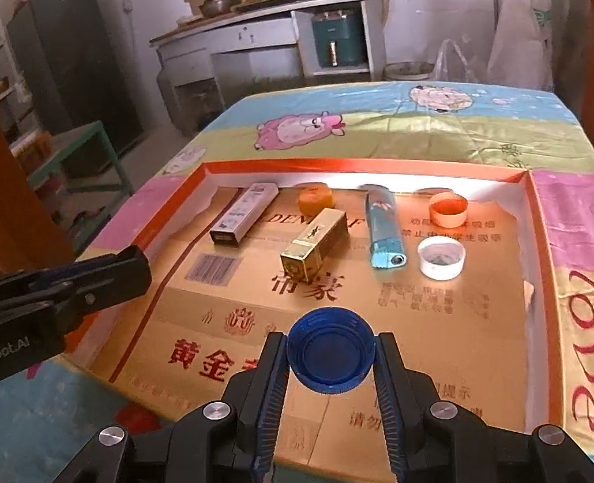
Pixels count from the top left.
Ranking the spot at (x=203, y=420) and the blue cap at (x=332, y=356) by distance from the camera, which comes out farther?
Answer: The blue cap at (x=332, y=356).
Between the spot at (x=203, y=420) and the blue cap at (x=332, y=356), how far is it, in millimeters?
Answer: 53mm.
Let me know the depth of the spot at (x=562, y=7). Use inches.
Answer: 34.6in.
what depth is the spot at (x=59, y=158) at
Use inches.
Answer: 47.7in.
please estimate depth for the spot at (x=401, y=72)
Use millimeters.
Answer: 1605mm.
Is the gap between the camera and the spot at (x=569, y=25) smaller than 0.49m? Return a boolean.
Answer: False
